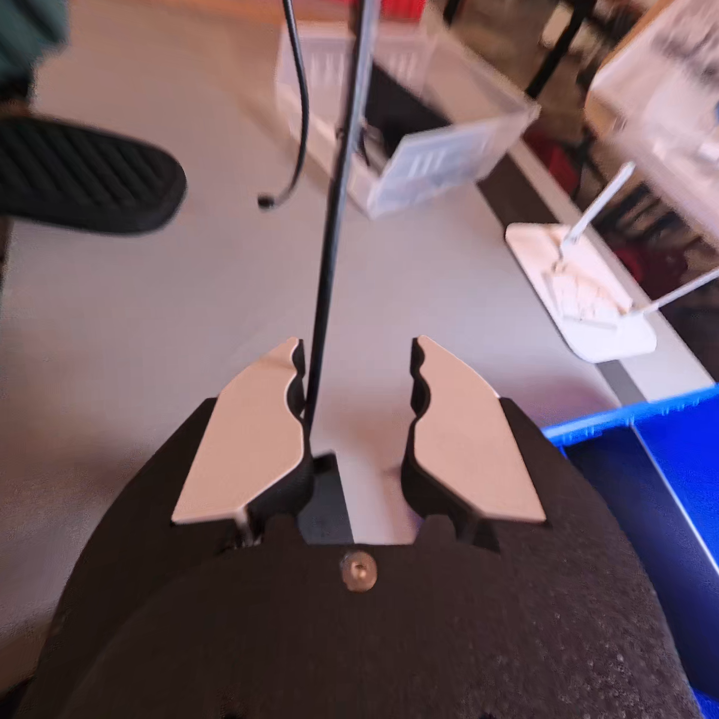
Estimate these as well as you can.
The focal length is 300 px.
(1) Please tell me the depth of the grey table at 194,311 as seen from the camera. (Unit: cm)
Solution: About 27 cm from the camera.
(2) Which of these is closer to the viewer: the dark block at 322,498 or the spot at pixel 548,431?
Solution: The spot at pixel 548,431, I think.
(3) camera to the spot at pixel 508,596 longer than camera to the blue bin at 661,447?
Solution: no
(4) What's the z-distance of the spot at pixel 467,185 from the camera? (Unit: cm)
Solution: I'd say 48 cm.
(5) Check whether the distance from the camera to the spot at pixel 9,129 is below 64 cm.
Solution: yes
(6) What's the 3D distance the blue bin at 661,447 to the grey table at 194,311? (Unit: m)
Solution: That's roughly 0.50 m.
